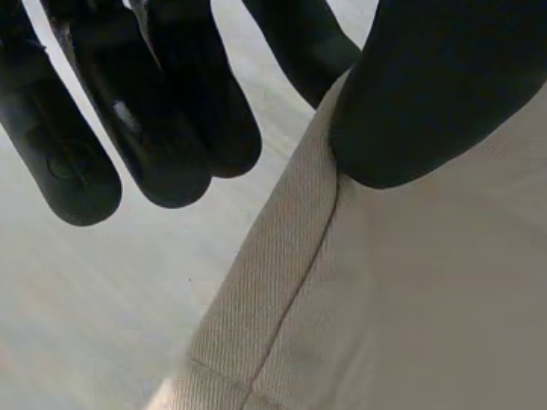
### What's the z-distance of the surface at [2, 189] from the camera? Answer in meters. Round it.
0.61 m

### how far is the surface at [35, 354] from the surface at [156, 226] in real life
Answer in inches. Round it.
7 in

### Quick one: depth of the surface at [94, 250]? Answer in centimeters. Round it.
59 cm

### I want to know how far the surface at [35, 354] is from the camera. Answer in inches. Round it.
22 in

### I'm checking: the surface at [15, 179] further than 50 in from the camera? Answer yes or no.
No

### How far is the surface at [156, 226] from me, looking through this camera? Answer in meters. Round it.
0.60 m

